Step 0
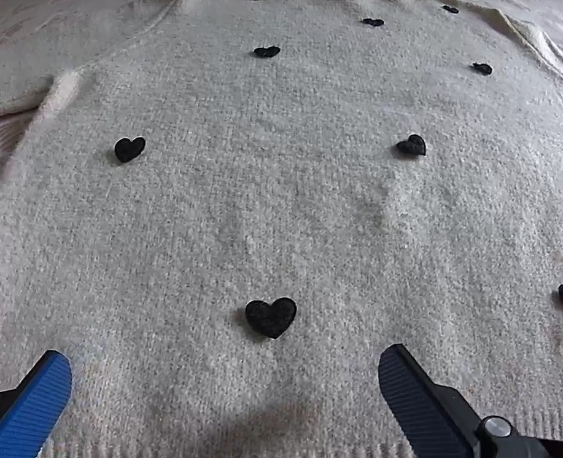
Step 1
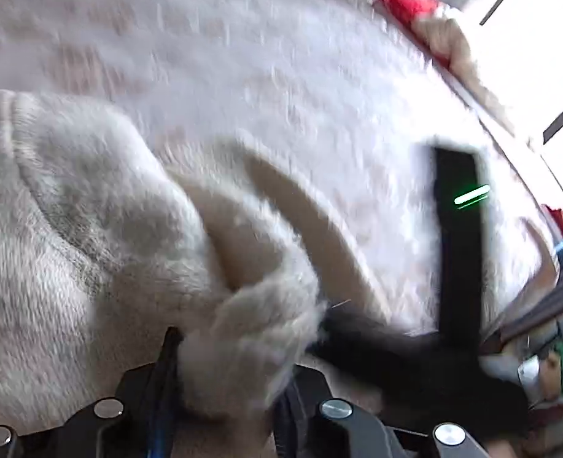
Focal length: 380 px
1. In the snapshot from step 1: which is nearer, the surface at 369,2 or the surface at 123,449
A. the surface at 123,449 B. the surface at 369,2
A
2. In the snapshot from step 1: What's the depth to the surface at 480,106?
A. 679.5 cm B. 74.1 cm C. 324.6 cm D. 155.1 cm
D
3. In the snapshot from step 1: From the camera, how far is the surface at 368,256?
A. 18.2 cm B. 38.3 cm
B
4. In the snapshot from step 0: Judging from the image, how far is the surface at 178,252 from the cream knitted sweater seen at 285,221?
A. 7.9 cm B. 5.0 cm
B
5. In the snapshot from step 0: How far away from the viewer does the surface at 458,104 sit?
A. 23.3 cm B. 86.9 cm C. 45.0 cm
A
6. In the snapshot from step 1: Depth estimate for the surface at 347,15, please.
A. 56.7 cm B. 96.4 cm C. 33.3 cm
B
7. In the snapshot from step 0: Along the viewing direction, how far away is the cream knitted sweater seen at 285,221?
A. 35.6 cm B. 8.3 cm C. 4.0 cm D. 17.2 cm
D
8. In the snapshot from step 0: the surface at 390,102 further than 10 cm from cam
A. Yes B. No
A
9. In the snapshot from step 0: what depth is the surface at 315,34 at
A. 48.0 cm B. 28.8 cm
B
